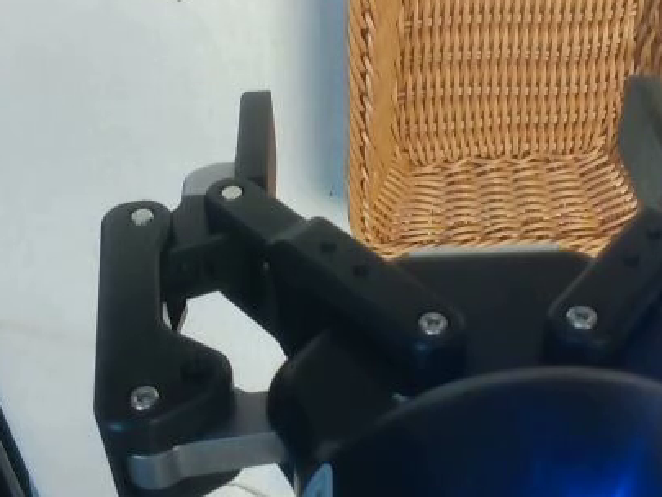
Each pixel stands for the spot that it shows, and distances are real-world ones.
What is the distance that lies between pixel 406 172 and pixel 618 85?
0.434 ft

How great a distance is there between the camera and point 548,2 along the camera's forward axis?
1.746ft

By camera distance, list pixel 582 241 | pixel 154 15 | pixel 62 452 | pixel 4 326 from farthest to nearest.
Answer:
pixel 62 452, pixel 4 326, pixel 582 241, pixel 154 15

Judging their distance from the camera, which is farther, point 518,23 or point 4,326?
point 4,326

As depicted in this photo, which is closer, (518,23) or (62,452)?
(518,23)

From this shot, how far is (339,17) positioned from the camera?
21.47 inches

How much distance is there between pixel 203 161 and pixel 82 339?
0.645ft

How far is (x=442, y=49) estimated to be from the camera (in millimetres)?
550

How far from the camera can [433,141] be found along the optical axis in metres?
0.597

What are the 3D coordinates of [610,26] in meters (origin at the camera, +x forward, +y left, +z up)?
(0.546, -0.153, 0.121)

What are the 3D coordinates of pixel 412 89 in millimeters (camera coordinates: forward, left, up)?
(567, -47, 91)

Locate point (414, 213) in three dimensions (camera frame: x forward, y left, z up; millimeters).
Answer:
(599, -50, 21)

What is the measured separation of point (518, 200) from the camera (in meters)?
0.606

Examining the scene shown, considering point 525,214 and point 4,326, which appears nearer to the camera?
point 525,214

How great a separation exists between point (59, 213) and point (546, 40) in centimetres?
31.9

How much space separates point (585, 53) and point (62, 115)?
302mm

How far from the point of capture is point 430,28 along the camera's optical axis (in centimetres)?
53.9

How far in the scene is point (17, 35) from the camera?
540 mm

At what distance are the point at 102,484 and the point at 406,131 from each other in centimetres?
46.2

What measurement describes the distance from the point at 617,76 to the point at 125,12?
0.277 m

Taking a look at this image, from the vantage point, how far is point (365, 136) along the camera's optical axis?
0.530 metres

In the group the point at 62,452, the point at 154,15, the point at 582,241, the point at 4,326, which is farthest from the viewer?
the point at 62,452

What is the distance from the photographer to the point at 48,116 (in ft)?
1.908
